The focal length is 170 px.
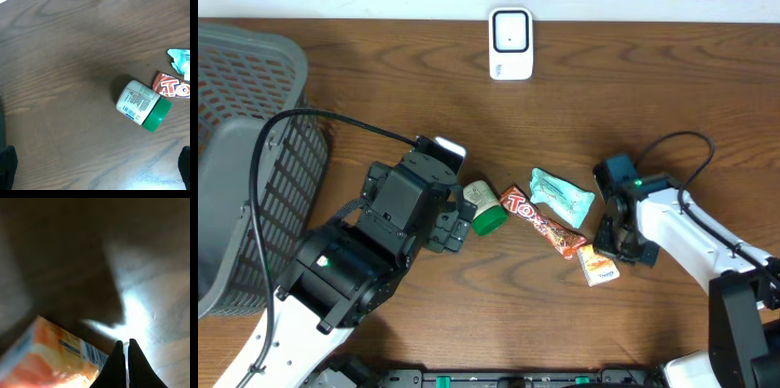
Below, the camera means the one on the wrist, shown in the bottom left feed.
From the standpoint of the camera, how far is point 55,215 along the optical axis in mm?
78

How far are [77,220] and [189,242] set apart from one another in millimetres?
58

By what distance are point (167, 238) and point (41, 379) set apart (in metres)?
0.092

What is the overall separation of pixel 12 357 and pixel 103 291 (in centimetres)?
5.9

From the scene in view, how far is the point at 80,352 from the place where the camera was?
0.331 ft

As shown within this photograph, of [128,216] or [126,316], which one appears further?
[126,316]

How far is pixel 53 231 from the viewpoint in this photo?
0.081 metres

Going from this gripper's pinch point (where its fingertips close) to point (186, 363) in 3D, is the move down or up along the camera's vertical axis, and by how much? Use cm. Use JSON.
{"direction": "down", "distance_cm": 2.2}

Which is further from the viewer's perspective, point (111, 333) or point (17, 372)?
point (111, 333)

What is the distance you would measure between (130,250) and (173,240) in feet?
0.077

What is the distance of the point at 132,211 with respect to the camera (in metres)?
0.077

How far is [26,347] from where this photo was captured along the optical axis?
0.299 ft

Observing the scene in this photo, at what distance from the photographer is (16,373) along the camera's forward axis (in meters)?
0.087

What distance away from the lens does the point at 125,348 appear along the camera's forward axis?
116mm

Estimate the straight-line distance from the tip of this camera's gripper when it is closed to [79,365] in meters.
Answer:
0.023

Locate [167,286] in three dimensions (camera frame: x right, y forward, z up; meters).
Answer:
(0.042, 0.095, 0.004)

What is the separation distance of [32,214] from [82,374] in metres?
0.081

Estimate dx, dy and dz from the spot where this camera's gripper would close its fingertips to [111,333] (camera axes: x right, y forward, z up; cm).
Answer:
(-0.4, 1.5, 0.8)

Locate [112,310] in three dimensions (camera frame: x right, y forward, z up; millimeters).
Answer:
(10, 101, -10)

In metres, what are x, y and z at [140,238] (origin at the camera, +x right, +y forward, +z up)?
(0.022, 0.082, 0.027)

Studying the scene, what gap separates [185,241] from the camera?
3.27 inches

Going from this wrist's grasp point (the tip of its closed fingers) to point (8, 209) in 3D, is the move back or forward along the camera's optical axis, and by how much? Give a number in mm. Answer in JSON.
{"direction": "back", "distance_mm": 17}

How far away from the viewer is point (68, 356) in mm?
93

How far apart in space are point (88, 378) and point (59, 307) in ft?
0.135
